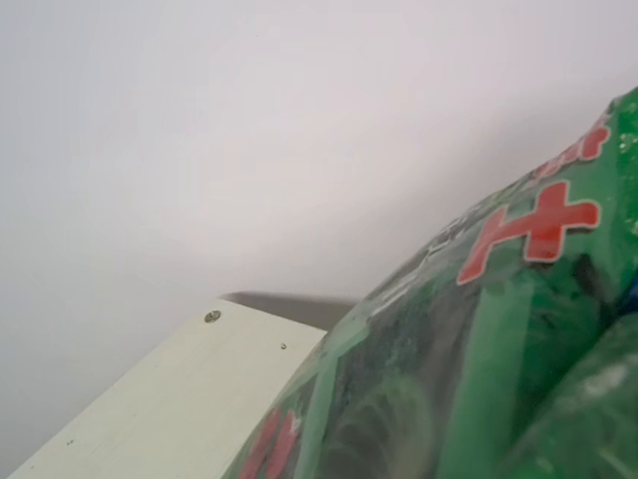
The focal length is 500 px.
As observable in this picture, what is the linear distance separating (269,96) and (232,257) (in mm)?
120

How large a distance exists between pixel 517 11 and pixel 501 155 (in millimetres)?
81

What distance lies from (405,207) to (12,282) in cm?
31.7

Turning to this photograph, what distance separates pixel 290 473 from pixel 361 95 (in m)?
0.258

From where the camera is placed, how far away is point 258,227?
15.11 inches

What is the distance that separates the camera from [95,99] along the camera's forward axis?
35.6cm

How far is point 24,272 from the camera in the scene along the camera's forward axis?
0.428m

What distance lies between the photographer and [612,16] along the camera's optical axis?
0.289 m

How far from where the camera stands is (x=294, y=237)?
15.09 inches

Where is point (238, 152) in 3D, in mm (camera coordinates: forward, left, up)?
(359, 51, 53)

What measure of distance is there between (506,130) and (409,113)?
0.213 feet

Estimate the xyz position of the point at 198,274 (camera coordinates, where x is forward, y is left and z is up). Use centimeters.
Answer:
(41.0, 9.1, -2.8)

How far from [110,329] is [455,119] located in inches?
12.73

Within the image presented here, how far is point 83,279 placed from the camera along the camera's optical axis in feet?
1.395

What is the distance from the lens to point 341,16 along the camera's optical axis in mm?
313

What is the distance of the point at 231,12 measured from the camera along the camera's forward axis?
321 mm

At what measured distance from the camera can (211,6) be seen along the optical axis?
321 mm

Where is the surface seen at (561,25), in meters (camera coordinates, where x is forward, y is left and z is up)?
(0.295, -0.145, 0.117)
